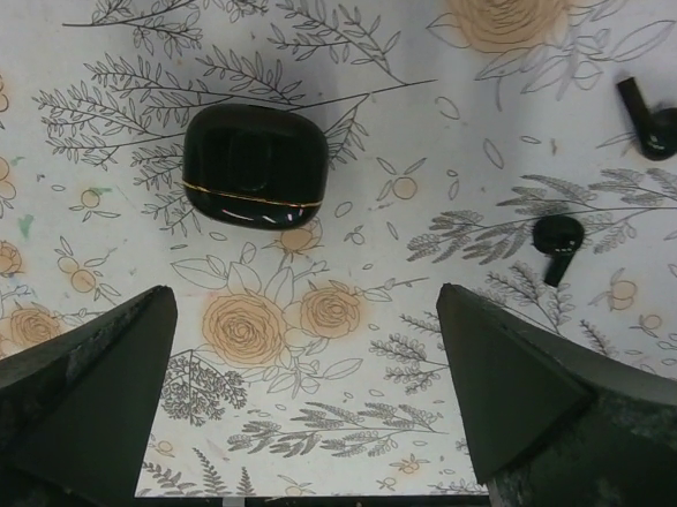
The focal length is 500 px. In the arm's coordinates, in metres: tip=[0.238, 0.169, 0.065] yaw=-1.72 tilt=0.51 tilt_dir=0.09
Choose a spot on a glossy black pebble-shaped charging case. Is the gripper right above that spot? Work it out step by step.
Glossy black pebble-shaped charging case: at (255, 152)
Where the gripper would land: (327, 226)
Gap right in the image ≈ -0.023 m
Gap up in the image ≈ 0.036 m
Image right, in the arm's axes = (cos(yaw), sin(yaw)) = (cos(-1.72), sin(-1.72)) = (-0.149, -0.989)
Image up, in the arm's axes = (-sin(yaw), cos(yaw)) = (0.989, -0.149)
Move = gap right × image right + gap up × image up = -0.023 × (-0.149, -0.989) + 0.036 × (0.989, -0.149) = (0.039, 0.017) m
New position = tip + move = (0.238, 0.169) + (0.039, 0.017) = (0.277, 0.186) m
Length of the move = √(0.039² + 0.017²) = 0.043 m
Lined up (within 0.02 m)? 0.043 ≥ 0.02, so no
